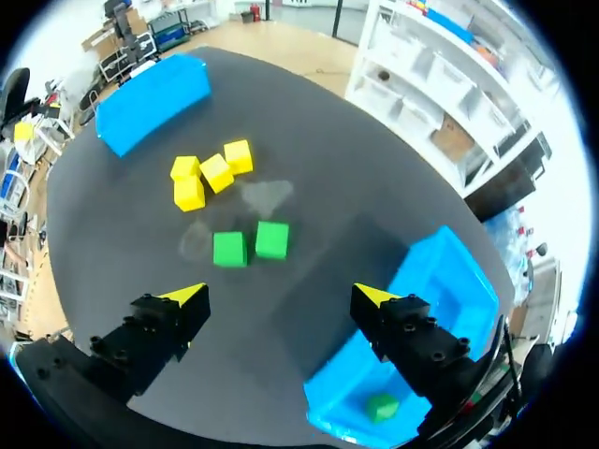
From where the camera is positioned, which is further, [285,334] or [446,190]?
[446,190]

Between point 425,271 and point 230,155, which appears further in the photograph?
point 230,155

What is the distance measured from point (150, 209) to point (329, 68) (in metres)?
2.117

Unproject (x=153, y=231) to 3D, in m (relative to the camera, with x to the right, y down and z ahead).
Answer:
(-0.172, 0.017, 0.212)

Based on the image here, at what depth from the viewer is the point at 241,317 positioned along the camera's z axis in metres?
0.185

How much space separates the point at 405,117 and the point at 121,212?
4.712 ft

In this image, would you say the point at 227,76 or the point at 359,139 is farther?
the point at 227,76

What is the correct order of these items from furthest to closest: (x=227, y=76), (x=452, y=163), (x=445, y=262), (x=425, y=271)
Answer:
1. (x=452, y=163)
2. (x=227, y=76)
3. (x=445, y=262)
4. (x=425, y=271)

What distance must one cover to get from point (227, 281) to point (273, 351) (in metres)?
0.091

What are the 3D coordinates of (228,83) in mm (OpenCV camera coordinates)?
(-122, -279, 326)

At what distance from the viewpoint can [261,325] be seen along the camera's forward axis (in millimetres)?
183

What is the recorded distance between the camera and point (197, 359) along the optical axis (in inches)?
6.33

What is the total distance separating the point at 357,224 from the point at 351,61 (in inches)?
96.48

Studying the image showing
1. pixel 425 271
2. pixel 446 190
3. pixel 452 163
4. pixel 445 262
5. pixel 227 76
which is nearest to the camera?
pixel 425 271

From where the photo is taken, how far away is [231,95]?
1.012 ft

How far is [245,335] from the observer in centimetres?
17.7

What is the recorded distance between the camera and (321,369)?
6.48 inches

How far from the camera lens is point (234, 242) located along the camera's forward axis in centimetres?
18.4

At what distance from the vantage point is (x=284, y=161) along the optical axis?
0.256 m

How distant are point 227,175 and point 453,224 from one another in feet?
1.125

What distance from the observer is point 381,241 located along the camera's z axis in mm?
222

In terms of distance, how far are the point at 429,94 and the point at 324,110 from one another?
3.280 ft

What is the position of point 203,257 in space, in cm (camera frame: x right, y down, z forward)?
(-9.5, 4.4, 20.5)
